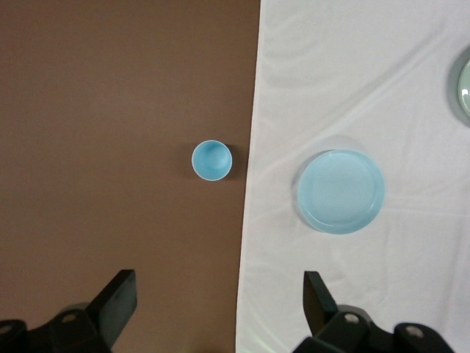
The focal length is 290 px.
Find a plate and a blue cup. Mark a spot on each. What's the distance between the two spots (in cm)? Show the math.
Plate: pixel (341, 184), depth ~ 61.0 cm
Blue cup: pixel (211, 159), depth ~ 61.4 cm
Difference in the image plane ~ 28.6 cm
Depth difference = 61.4 - 61.0 = 0.4 cm
Distance = sqrt(difference in the image plane**2 + depth difference**2) = sqrt(28.6**2 + 0.4**2) = 28.6 cm
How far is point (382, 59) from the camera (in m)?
0.574
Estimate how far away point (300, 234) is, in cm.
63.6
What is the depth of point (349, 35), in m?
0.569
